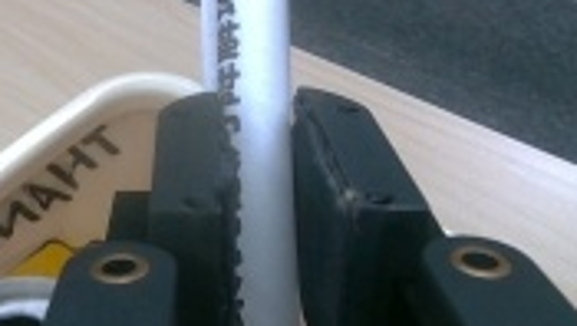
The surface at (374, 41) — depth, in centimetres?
approximately 142.5 centimetres
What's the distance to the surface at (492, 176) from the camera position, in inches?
approximately 15.6 inches
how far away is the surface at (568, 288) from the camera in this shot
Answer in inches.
approximately 13.9 inches
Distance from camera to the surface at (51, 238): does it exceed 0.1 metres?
yes
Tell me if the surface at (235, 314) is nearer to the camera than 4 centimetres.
no
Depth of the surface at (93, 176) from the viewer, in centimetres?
approximately 23.3 centimetres
